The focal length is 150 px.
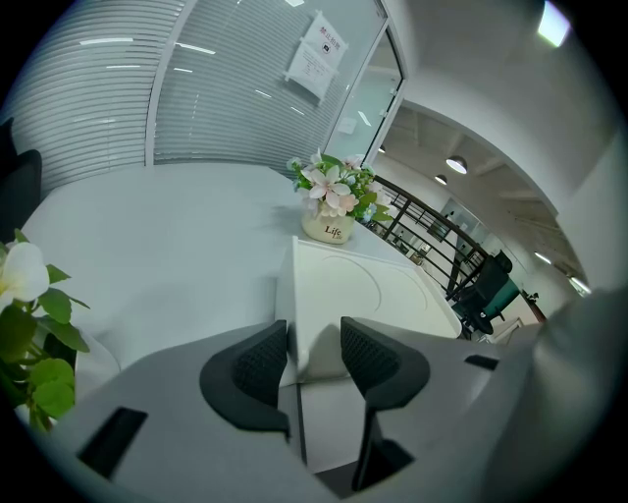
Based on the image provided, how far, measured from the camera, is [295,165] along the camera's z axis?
313 millimetres

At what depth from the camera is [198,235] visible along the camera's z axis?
8.69 inches

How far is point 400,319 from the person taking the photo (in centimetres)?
13.9

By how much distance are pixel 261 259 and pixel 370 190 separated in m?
0.259

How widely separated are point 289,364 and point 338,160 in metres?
0.332

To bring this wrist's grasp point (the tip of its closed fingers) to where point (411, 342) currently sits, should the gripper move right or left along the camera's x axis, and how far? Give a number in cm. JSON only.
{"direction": "right", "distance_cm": 3.7}

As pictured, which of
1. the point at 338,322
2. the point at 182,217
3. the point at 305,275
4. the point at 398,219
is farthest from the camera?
the point at 398,219

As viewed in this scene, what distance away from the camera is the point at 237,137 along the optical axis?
56.7cm

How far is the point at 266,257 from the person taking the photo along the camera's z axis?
0.244 m

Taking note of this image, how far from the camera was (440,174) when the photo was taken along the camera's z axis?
333.8 cm

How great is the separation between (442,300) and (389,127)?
88.08 inches

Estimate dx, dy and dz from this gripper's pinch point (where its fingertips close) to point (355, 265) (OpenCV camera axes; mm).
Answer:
(48, -32, 76)

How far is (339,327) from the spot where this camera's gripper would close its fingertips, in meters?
0.017

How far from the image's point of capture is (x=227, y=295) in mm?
167

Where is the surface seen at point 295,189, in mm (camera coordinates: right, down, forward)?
(-40, -142, 335)

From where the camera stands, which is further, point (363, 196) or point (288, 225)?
point (288, 225)

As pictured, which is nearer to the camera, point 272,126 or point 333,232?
point 333,232

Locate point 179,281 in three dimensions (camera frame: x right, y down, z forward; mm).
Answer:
(-172, 42, 150)

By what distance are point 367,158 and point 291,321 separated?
2130mm

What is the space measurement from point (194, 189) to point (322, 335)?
0.464 metres

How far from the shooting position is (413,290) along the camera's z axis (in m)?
0.192

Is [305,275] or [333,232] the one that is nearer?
[305,275]

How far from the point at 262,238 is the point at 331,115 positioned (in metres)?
1.125

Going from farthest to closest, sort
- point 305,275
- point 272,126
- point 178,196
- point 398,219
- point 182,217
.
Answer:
1. point 398,219
2. point 272,126
3. point 178,196
4. point 182,217
5. point 305,275

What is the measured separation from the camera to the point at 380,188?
0.291 meters

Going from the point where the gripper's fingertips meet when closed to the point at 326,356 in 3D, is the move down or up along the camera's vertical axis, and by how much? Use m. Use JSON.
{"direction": "down", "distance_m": 0.021}

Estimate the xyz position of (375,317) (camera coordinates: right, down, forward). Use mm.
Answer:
(61, 67, 131)
